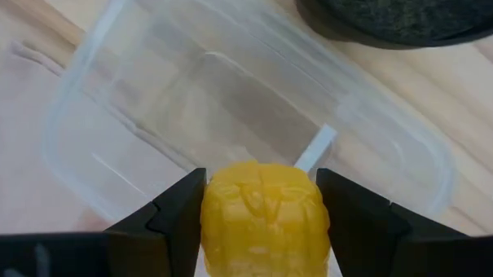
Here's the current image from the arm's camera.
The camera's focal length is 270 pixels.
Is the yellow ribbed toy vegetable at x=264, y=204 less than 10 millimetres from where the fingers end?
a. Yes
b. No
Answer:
b
